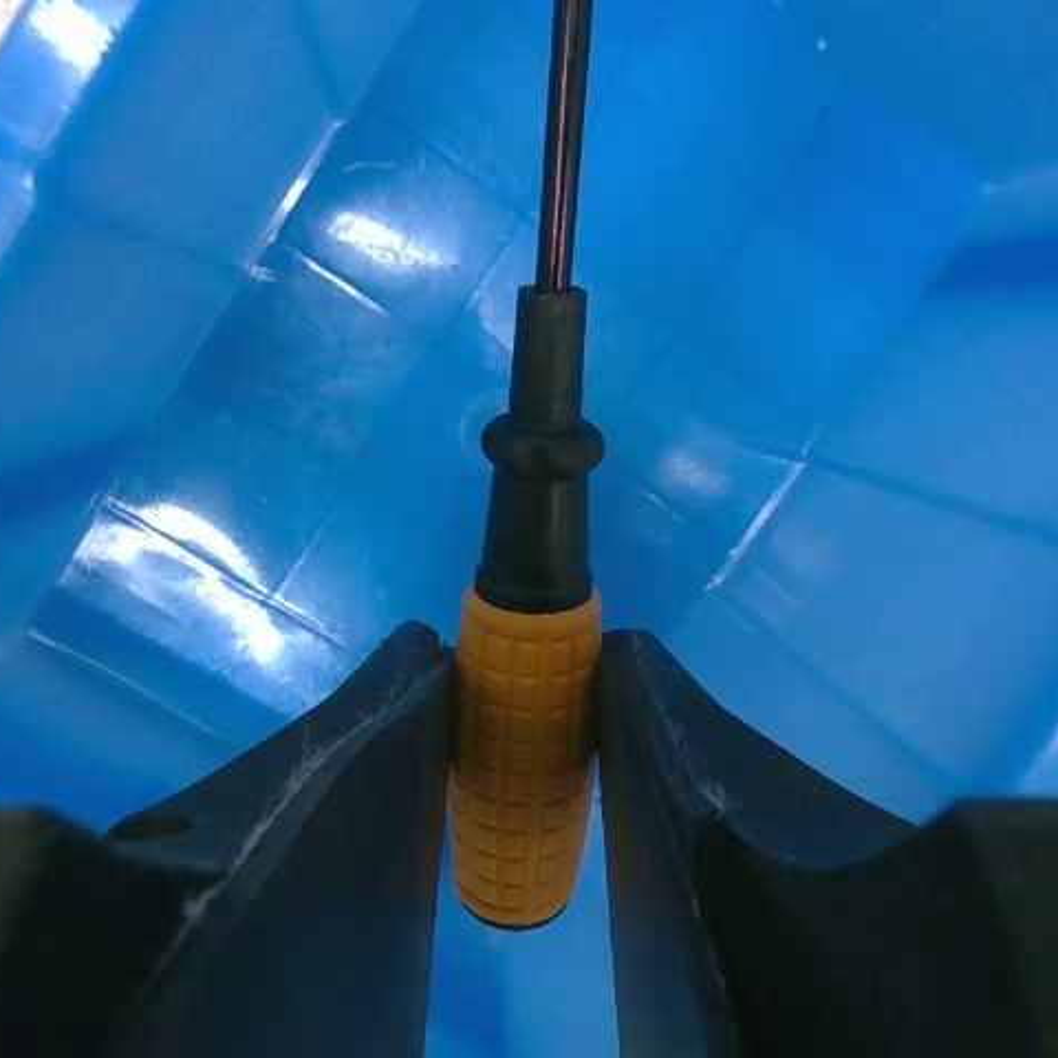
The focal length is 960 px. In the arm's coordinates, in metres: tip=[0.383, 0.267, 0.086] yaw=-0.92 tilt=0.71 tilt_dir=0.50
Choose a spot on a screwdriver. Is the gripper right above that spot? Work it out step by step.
Screwdriver: at (532, 605)
Where the gripper would land: (522, 644)
Gap right in the picture ≈ -0.001 m
Gap up in the picture ≈ 0.012 m
Picture right, in the arm's axes = (cos(yaw), sin(yaw)) = (cos(-0.92), sin(-0.92)) = (0.606, -0.796)
Picture up, in the arm's axes = (-sin(yaw), cos(yaw)) = (0.796, 0.606)
Move = gap right × picture right + gap up × picture up = -0.001 × (0.606, -0.796) + 0.012 × (0.796, 0.606) = (0.009, 0.008) m
Target = tip + move = (0.383, 0.267) + (0.009, 0.008) = (0.392, 0.275) m
Length of the move = √(0.009² + 0.008²) = 0.012 m
Lined up (within 0.02 m)? 0.012 < 0.02, so yes
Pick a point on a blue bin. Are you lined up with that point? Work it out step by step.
Blue bin: at (1032, 254)
Where the gripper would land: (522, 644)
Gap right in the picture ≈ 0.105 m
Gap up in the picture ≈ 0.064 m
Picture right, in the arm's axes = (cos(yaw), sin(yaw)) = (cos(-0.92), sin(-0.92)) = (0.606, -0.796)
Picture up, in the arm's axes = (-sin(yaw), cos(yaw)) = (0.796, 0.606)
Move = gap right × picture right + gap up × picture up = 0.105 × (0.606, -0.796) + 0.064 × (0.796, 0.606) = (0.115, -0.045) m
Target = tip + move = (0.383, 0.267) + (0.115, -0.045) = (0.498, 0.222) m
Length of the move = √(0.115² + (-0.045)²) = 0.123 m
Lined up (within 0.02 m)? 0.123 ≥ 0.02, so no
